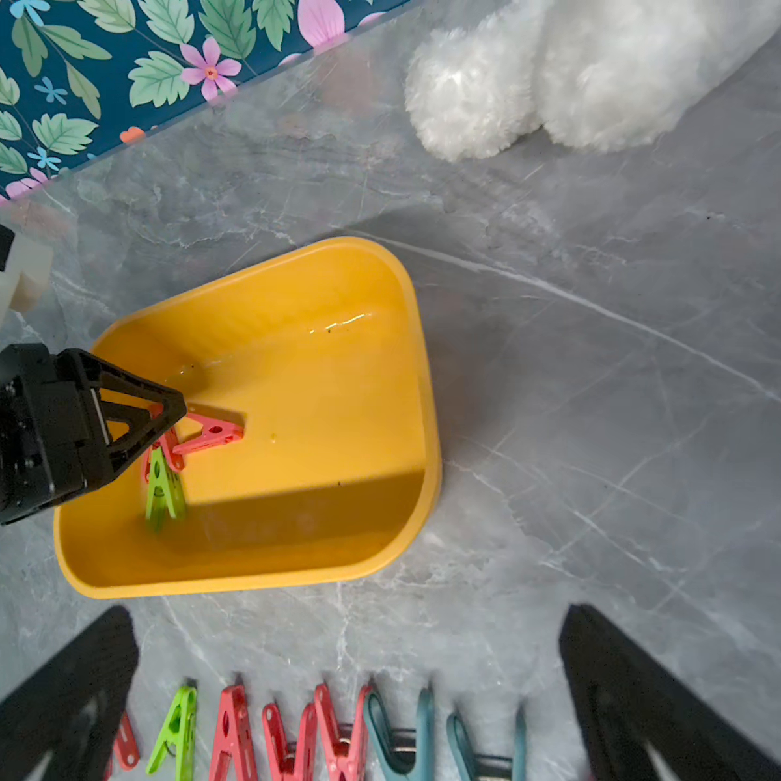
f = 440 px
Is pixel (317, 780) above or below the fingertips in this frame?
Below
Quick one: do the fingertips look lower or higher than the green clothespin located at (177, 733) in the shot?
Higher
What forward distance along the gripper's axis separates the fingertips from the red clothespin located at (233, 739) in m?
0.073 metres
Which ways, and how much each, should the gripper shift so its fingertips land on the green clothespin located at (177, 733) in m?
0.097 metres left; 0.208 metres down; 0.084 metres forward
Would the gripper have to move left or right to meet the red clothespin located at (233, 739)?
Left
